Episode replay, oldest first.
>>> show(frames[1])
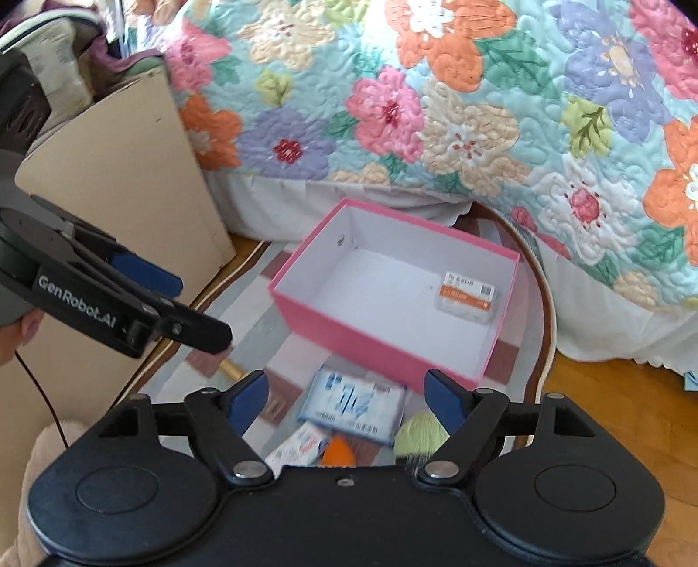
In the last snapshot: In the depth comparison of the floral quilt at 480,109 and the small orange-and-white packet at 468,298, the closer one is the floral quilt.
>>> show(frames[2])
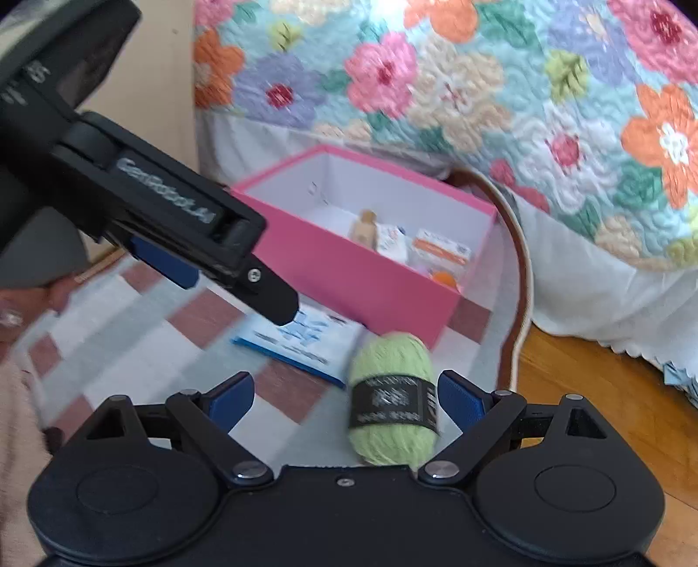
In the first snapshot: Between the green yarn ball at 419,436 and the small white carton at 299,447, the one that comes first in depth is the green yarn ball.
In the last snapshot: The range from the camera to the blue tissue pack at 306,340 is 327 mm.
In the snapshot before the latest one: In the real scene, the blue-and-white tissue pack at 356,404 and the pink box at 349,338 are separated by 86 mm, point to point.
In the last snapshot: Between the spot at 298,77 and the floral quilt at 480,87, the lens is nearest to the floral quilt at 480,87.
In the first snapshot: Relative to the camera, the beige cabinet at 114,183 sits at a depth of 327 mm.
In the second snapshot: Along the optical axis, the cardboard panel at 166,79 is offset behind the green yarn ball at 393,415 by 112 mm.
